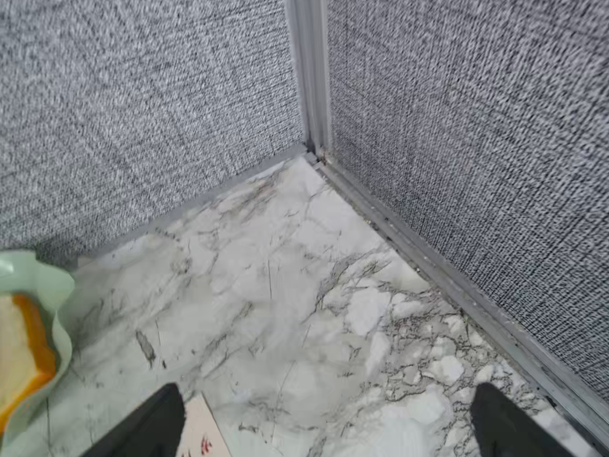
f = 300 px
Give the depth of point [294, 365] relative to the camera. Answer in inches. 11.9 in.
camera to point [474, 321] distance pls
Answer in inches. 12.2 in.
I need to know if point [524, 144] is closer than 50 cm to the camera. Yep.
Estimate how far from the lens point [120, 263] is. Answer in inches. 15.9 in.
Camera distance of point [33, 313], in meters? 0.312 m.
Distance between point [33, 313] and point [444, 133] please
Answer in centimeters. 44.3 cm.
